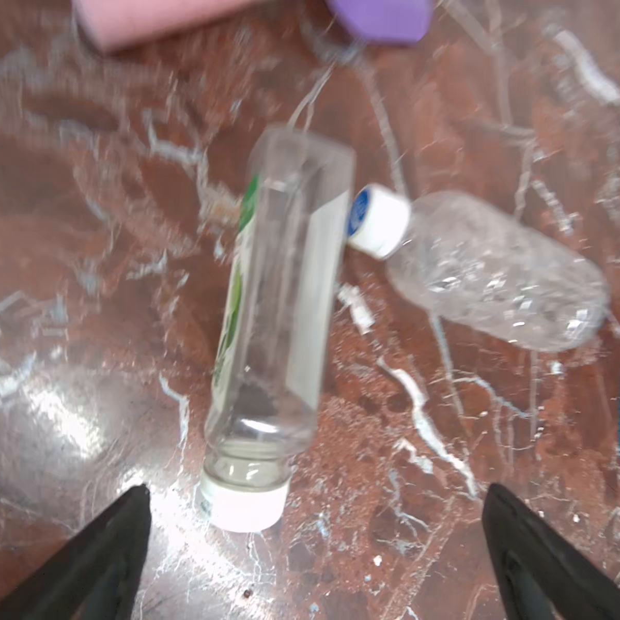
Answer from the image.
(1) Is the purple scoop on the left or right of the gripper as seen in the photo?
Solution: Right.
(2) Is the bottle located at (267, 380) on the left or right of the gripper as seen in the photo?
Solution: Left.
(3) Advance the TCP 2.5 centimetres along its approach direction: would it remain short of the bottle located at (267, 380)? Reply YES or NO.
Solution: YES.
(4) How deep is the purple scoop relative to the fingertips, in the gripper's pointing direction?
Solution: 18.5 centimetres.
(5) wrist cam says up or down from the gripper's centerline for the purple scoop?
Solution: Up.
